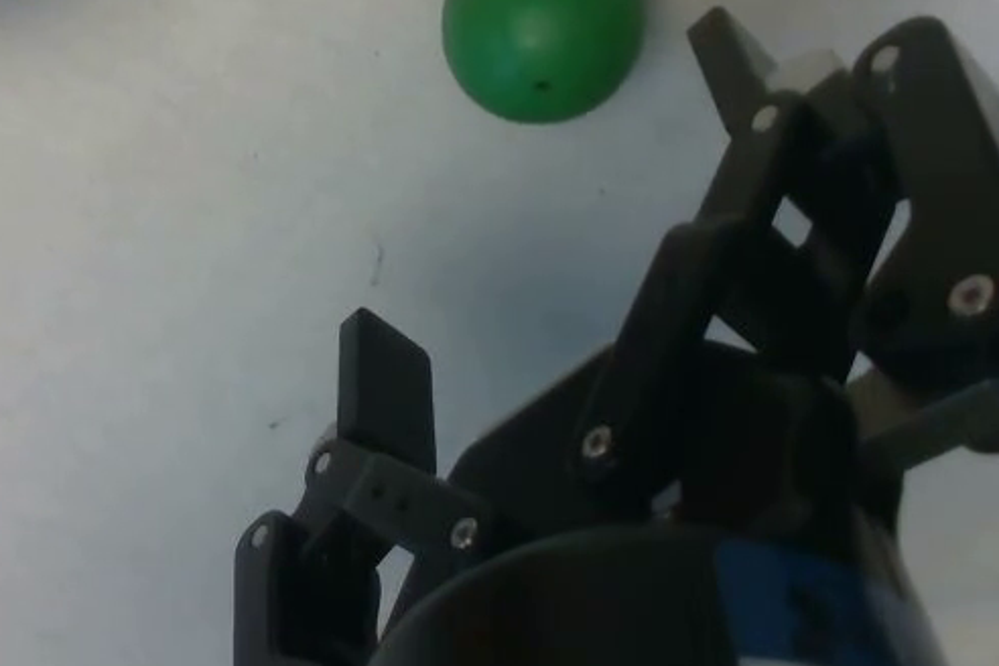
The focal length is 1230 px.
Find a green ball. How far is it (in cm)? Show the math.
Location: (543, 15)
Opposite edges: (443, 22), (644, 22)
Size in the image = 644 − 443 = 201 px
Physical size ≈ 4.4 cm
Distance = focal length × physical size ÷ size in the image = 1230 × 4.4 ÷ 201 = 26.9 cm
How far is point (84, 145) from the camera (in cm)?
32.4
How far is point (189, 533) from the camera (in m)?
0.436
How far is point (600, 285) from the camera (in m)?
0.355
